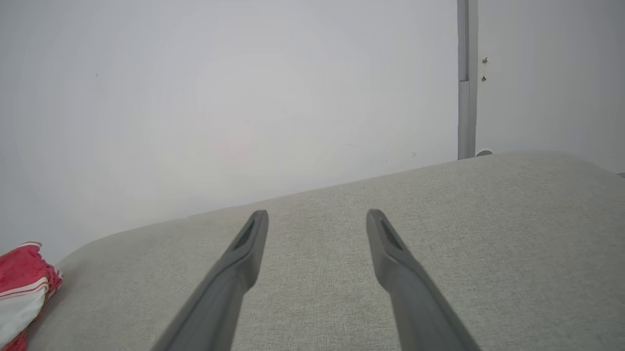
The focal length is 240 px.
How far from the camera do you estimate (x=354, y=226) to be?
1.061ft

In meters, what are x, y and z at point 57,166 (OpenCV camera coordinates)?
(-0.697, -0.023, 0.631)

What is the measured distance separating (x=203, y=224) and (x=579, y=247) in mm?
535

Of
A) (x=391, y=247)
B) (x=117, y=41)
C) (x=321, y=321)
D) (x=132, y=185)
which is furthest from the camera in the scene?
(x=132, y=185)

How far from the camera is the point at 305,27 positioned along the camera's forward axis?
0.468m

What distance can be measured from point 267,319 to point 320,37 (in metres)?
0.484

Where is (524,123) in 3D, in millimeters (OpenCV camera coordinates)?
(523, -126, 574)

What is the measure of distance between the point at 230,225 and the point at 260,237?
365 mm

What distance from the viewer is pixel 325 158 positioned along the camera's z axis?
1.930ft

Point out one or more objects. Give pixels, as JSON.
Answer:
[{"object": "garment", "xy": [22, 283]}]

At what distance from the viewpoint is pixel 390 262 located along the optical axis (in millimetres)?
81

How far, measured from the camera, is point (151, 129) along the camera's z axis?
572 millimetres

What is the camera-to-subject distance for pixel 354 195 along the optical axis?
392 mm

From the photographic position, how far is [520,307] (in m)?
0.189

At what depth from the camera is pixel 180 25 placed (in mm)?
471

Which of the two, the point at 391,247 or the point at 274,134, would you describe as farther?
the point at 274,134

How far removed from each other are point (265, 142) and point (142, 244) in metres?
0.337

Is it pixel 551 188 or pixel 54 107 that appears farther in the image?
pixel 54 107
